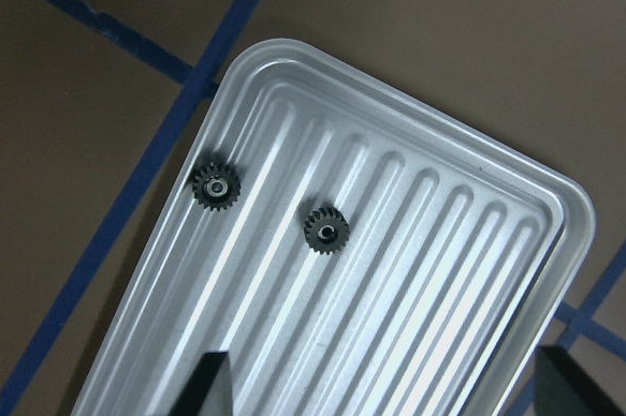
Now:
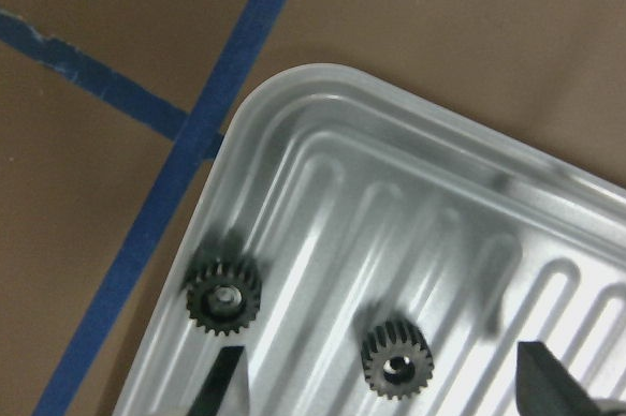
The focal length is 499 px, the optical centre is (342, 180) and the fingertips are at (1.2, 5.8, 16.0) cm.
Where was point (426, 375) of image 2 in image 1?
[345, 238]
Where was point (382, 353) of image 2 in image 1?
[318, 222]
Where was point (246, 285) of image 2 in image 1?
[232, 177]
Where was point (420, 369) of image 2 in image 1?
[340, 233]
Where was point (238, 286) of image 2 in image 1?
[226, 178]
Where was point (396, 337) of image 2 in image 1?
[327, 213]
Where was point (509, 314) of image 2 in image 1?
[397, 203]
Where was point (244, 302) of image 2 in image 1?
[230, 189]
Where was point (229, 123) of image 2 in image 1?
[222, 76]
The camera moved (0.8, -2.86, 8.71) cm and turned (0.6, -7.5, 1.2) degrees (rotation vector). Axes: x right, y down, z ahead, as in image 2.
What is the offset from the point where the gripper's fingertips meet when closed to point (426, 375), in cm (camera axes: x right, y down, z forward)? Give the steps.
In image 1: (345, 238)
Lens distortion: small
Corrected for the turn = (345, 238) rotated by (-0.6, 7.5, -1.2) degrees = (412, 243)
Disparity in y = 243 - 375 = -132 px
Pixels from centre = 243 - 180 = 63 px
Depth = (focal length × move down - pixels from centre × move ahead) / disparity = (499 × (-2.86) - 63 × 8.71) / (-132) = (-1427.14 - 548.73) / (-132) = -1975.87 / (-132) = 15.0 cm
Right of the camera = (x - centre x) × depth / focal length = (426 - 342) × 15.0 / 499 = 2.5 cm
Down from the camera = (y - centre y) × depth / focal length = (375 - 180) × 15.0 / 499 = 5.9 cm
Offset = (right, down, depth) - fingertips = (2.5, 5.9, 15.0) - (1.2, 5.8, 16.0) = (1.3, 0.1, -1.0) cm
Between the fingers? yes
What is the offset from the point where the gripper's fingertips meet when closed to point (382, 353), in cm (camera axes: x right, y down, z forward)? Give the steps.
In image 1: (318, 222)
Lens distortion: small
Corrected for the turn = (318, 222) rotated by (-0.6, 7.5, -1.2) degrees = (384, 227)
Disparity in y = 227 - 353 = -126 px
Pixels from centre = 227 - 180 = 47 px
Depth = (focal length × move down - pixels from centre × move ahead) / disparity = (499 × (-2.86) - 47 × 8.71) / (-126) = (-1427.14 - 409.37) / (-126) = -1836.51 / (-126) = 14.6 cm
Right of the camera = (x - centre x) × depth / focal length = (382 - 342) × 14.6 / 499 = 1.2 cm
Down from the camera = (y - centre y) × depth / focal length = (353 - 180) × 14.6 / 499 = 5.1 cm
Offset = (right, down, depth) - fingertips = (1.2, 5.1, 14.6) - (1.2, 5.8, 16.0) = (0.0, -0.7, -1.4) cm
Between the fingers? yes
